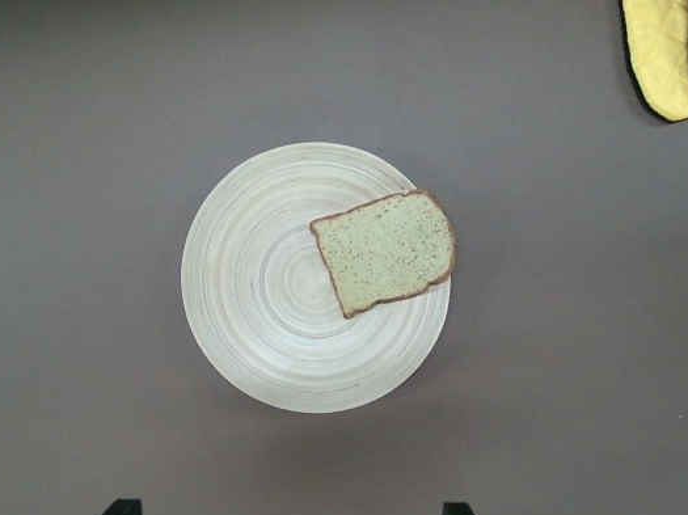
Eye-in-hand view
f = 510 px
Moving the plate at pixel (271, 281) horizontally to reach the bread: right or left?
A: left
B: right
B
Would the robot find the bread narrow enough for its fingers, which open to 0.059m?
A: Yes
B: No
B
